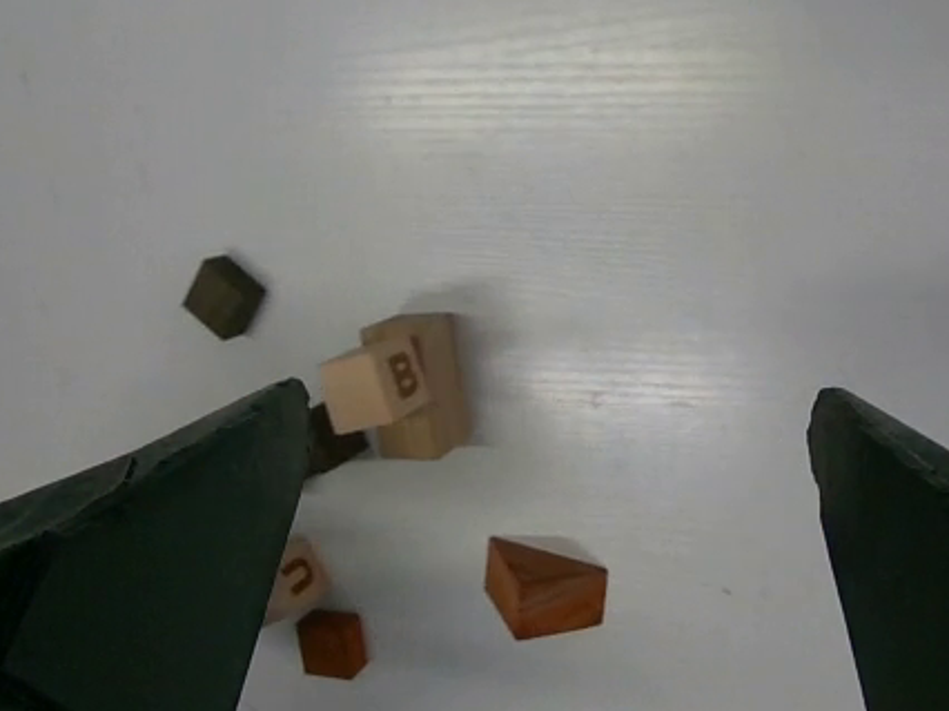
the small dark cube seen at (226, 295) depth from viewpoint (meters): 0.42
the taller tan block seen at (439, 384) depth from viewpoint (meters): 0.38
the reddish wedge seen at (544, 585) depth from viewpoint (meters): 0.38
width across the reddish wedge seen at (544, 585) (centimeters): 4
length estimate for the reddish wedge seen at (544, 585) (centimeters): 5
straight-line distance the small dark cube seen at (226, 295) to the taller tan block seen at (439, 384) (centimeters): 12
